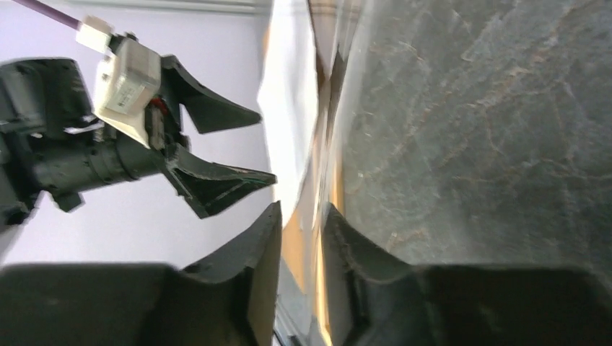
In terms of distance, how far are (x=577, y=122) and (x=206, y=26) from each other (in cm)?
83.8

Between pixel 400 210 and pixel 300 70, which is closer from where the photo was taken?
pixel 400 210

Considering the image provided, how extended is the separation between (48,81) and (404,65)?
0.287 m

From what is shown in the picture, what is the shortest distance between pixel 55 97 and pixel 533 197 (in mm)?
340

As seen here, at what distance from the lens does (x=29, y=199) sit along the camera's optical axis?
28.7 cm

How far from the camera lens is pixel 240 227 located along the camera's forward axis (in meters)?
0.737

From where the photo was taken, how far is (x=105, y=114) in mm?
221

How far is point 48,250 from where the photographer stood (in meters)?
0.637

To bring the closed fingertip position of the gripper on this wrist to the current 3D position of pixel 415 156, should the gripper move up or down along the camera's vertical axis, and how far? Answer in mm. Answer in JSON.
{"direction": "up", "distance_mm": 26}

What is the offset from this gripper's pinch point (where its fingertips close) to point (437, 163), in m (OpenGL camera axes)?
(0.065, 0.022, 0.001)

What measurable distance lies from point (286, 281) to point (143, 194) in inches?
15.33

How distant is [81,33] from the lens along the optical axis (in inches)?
8.67

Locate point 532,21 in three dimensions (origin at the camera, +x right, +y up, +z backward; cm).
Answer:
(7.4, 4.9, -10.0)

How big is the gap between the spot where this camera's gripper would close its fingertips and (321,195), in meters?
0.173

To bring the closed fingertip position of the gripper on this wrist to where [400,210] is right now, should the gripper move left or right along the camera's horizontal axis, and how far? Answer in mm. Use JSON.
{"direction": "right", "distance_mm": 58}

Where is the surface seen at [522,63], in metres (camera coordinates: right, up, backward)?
(0.074, 0.037, -0.104)

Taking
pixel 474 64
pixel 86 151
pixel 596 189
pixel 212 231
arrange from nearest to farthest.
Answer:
pixel 596 189 → pixel 474 64 → pixel 86 151 → pixel 212 231

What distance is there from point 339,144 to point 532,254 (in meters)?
0.179

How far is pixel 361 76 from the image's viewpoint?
219 mm

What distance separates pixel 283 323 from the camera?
61.0 centimetres

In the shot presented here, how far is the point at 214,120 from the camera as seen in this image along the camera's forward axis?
14.09 inches

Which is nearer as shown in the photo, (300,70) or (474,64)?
(474,64)

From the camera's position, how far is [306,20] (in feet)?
1.105

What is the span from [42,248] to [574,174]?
83.7 centimetres

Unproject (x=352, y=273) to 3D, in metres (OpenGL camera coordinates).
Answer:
(0.010, -0.021, -0.067)

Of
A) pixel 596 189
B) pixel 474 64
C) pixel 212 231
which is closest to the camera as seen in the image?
pixel 596 189
